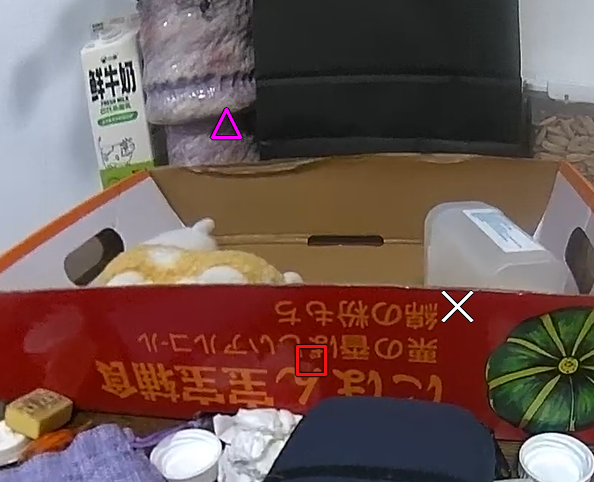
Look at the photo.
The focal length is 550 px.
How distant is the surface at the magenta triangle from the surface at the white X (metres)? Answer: Looks like 0.454 m.
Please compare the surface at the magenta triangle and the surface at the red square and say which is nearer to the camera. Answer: The surface at the red square sits closer.
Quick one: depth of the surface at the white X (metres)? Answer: Close to 0.185 m.
